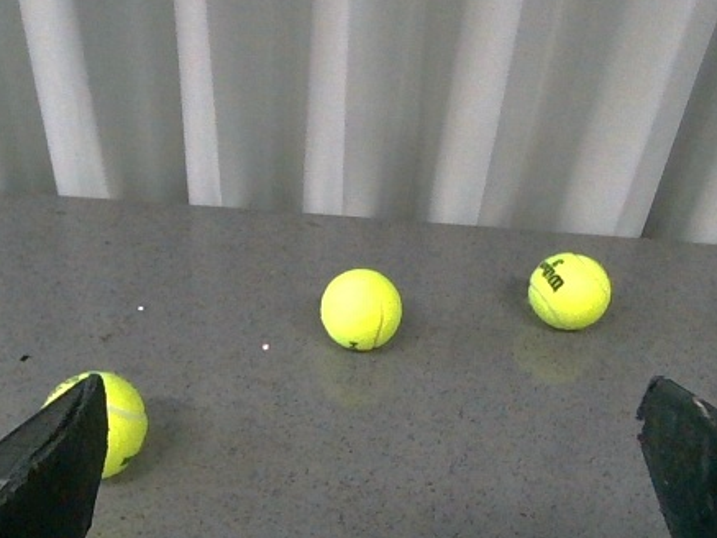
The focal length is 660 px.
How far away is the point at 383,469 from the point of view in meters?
0.444

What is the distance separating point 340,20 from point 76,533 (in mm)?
618

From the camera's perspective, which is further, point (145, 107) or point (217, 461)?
point (145, 107)

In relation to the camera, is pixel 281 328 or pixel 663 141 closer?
pixel 281 328

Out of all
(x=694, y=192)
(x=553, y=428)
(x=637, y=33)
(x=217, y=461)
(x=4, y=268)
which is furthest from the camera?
(x=694, y=192)

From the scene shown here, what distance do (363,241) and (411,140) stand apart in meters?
0.123

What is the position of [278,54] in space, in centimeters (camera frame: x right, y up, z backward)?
(-8.3, 22.0, -66.7)

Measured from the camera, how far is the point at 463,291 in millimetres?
652

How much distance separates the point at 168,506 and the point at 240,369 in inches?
5.33

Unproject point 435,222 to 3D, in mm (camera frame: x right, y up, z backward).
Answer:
(89, 54, -771)

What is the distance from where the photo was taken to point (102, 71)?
66.5cm

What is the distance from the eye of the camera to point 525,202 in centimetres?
76.4

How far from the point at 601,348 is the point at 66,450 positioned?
0.569 meters

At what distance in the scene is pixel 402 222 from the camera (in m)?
0.762

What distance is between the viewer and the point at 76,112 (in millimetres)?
679

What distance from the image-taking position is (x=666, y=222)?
0.787 metres

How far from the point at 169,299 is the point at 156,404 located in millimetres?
137

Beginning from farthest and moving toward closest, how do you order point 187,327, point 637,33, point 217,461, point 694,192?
1. point 694,192
2. point 637,33
3. point 187,327
4. point 217,461

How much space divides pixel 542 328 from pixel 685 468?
20.88 inches

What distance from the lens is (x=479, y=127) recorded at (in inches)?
27.40

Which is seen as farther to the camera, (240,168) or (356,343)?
(240,168)

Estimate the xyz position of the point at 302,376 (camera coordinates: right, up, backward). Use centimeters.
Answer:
(-4.4, -8.5, -51.7)

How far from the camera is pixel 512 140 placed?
0.710m
